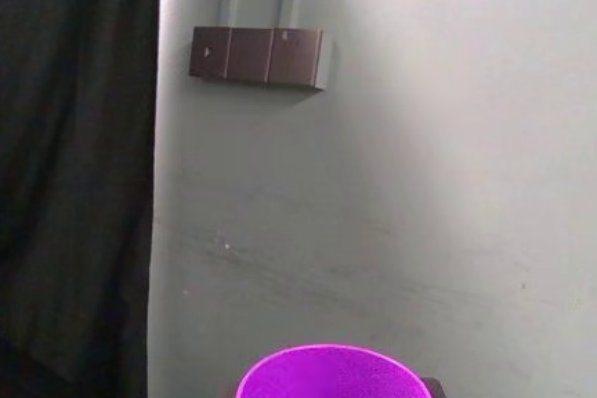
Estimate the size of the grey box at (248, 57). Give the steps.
True size ≈ 8.8 cm
Edges: (245, 81), (252, 28)
Size in the image = √((252 - 245)² + (81 - 28)²) = 53 px
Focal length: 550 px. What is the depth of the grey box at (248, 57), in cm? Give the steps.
Depth = focal length × true size / size in the image = 550 × 8.8 / 53 = 91.3 cm
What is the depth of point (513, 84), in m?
0.71
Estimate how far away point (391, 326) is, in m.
0.81
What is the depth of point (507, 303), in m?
0.72
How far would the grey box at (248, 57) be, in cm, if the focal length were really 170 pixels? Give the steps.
Depth = focal length × true size / size in the image = 170 × 8.8 / 53 = 28.2 cm
